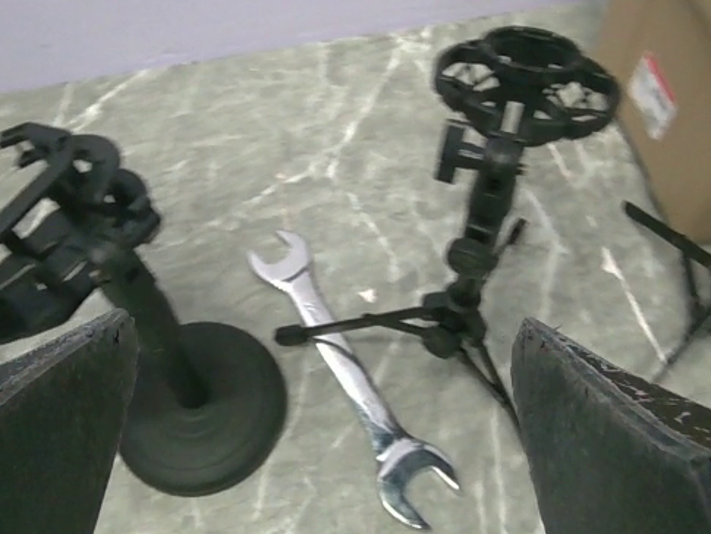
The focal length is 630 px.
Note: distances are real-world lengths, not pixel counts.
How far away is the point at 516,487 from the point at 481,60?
0.25 meters

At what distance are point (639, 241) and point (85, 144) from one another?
38.4 centimetres

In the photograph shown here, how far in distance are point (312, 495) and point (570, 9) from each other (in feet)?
1.66

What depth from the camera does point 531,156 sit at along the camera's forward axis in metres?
0.51

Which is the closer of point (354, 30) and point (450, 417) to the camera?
point (450, 417)

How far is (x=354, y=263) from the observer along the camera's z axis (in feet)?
1.51

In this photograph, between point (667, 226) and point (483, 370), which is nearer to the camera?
point (483, 370)

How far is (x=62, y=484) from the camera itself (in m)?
0.11

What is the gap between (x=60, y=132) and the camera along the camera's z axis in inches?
10.92

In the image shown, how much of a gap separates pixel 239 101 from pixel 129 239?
0.32 m

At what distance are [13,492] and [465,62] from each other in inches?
11.82

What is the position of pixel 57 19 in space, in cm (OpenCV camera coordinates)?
(-24.7, -20.5, 51.5)

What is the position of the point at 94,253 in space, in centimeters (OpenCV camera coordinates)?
(-10.2, -0.5, 24.5)

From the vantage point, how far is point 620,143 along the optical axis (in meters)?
0.52

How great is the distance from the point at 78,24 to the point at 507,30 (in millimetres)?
376

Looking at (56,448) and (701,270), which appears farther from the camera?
(701,270)

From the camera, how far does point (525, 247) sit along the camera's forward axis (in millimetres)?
468

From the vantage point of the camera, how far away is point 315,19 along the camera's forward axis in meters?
0.57

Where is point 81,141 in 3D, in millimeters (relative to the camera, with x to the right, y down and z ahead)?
(-126, -57, 287)

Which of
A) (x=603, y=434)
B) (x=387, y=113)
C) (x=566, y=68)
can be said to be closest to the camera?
(x=603, y=434)

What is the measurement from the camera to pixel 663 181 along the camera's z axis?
0.47 metres

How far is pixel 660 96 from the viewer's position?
0.45m

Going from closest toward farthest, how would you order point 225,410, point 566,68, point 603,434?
point 603,434
point 566,68
point 225,410
